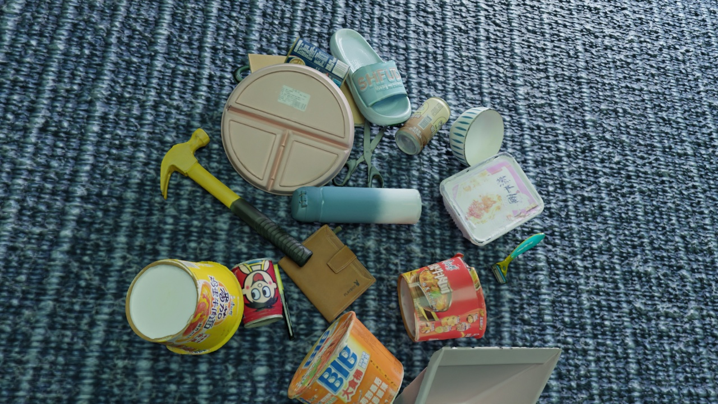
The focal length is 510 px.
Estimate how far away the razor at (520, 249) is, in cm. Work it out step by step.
Edge pixels: (542, 233), (499, 283)
Actual size parallel to the image plane ~ 12.1 cm
Size in pixels = sqrt((542 - 499)**2 + (283 - 233)**2) = 66 px
Depth = focal length * actual size / size in pixels = 510 * 12.1 / 66 = 93.5 cm
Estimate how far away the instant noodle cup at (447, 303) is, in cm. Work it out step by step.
Edge pixels: (398, 297), (483, 297)
Actual size parallel to the image plane ~ 13.8 cm
Size in pixels = 483 - 398 = 85 px
Depth = focal length * actual size / size in pixels = 510 * 13.8 / 85 = 82.8 cm
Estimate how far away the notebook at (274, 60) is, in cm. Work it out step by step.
Edge pixels: (247, 56), (362, 115)
Actual size parallel to the image plane ~ 24.1 cm
Size in pixels = sqrt((362 - 247)**2 + (115 - 56)**2) = 129 px
Depth = focal length * actual size / size in pixels = 510 * 24.1 / 129 = 95.3 cm
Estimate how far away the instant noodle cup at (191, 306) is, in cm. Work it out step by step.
Edge pixels: (125, 306), (244, 306)
Actual size parallel to the image plane ~ 16.6 cm
Size in pixels = 244 - 125 = 119 px
Depth = focal length * actual size / size in pixels = 510 * 16.6 / 119 = 71.1 cm
